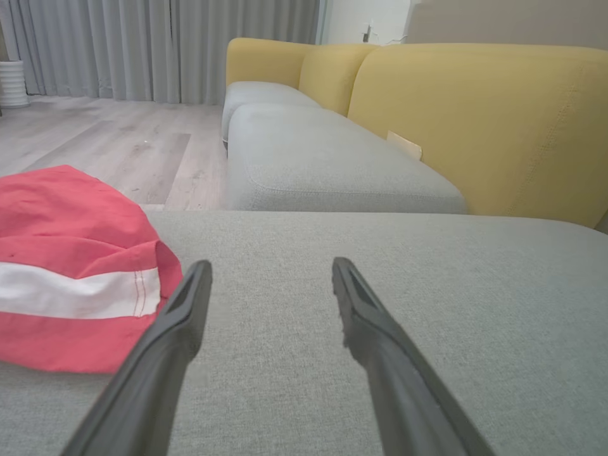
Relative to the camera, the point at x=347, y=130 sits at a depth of 116.9 cm.
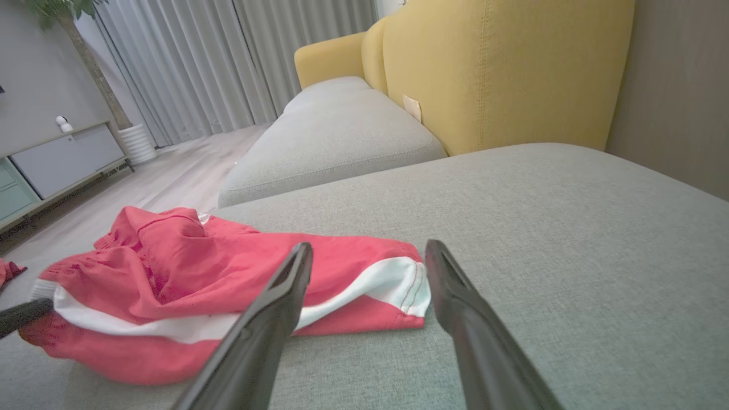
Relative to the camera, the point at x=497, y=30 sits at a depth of 46.1 cm.
